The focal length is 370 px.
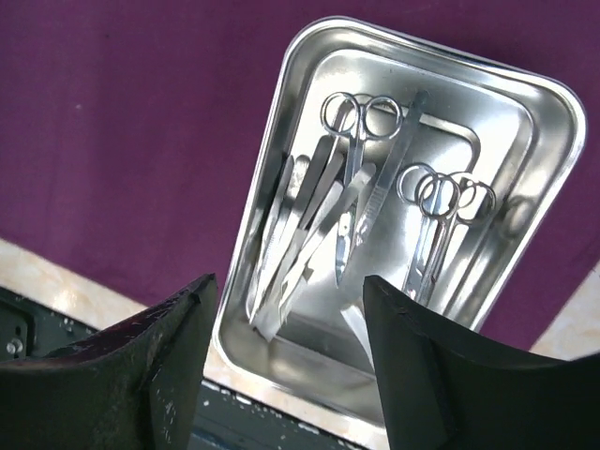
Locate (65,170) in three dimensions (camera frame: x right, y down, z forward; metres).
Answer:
(-0.194, -0.048, 0.300)

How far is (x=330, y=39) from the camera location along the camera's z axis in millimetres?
201

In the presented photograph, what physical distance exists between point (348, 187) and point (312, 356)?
0.142m

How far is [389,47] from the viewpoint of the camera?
20.0 centimetres

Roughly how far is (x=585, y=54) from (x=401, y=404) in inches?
8.80

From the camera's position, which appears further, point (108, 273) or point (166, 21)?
point (108, 273)

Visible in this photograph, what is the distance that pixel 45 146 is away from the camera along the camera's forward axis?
0.976 ft

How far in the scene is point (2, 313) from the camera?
35.8 cm

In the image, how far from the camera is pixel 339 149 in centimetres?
24.7

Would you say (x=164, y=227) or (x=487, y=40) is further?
(x=164, y=227)

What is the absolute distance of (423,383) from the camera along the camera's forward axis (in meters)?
0.080

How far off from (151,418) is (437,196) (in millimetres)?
214

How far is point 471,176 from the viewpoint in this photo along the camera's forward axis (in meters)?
0.235

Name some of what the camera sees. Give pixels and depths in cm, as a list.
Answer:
- shiny steel tray (511,141): 22.4 cm

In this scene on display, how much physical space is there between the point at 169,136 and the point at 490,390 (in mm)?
269

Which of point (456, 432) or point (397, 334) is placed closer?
point (456, 432)

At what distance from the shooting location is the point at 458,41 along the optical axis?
21.5 centimetres

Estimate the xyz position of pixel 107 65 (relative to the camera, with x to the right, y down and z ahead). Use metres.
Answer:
(-0.141, -0.119, 0.266)
